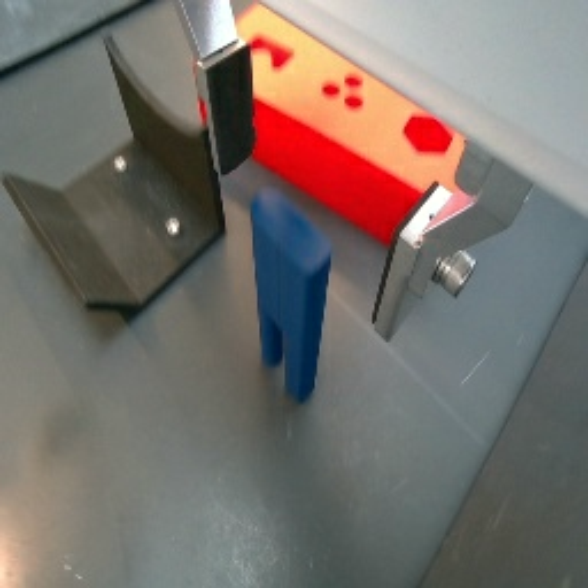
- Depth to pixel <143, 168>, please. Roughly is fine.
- 12 inches
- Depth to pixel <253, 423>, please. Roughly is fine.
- 8 inches
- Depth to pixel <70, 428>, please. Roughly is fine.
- 8 inches
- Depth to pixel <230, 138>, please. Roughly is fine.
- 5 inches
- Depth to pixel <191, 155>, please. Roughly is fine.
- 10 inches
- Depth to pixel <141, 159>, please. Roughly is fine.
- 12 inches
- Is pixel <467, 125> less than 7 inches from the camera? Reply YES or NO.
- YES
